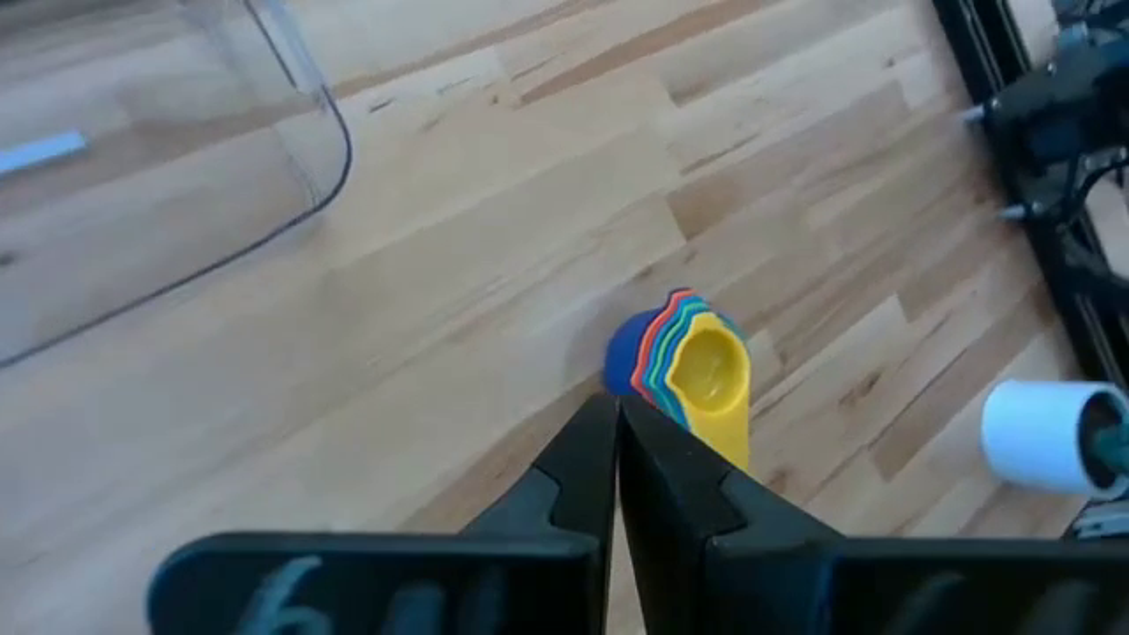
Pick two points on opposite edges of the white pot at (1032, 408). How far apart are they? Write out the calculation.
Actual size ≈ 9.7 cm
Opposite edges: (1054, 381), (1054, 491)
Size in pixels = 491 - 381 = 110 px
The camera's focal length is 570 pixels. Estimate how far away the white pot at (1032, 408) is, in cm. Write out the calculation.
Distance from the camera = focal length · actual size / size in pixels = 570 · 9.7 / 110 = 50.3 cm
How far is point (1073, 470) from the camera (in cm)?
47.8
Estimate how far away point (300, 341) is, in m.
0.32
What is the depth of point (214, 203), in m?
0.31
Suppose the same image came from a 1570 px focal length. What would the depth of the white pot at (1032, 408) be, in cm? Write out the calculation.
Distance from the camera = focal length · actual size / size in pixels = 1570 · 9.7 / 110 = 138.4 cm
